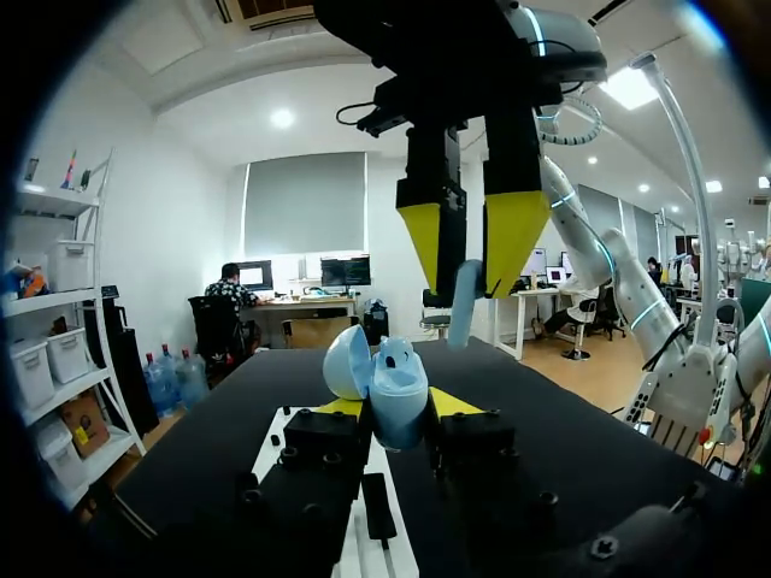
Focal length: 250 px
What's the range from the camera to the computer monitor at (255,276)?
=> It's about 251.7 cm away.
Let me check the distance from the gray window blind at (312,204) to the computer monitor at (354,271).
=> roughly 99.8 cm
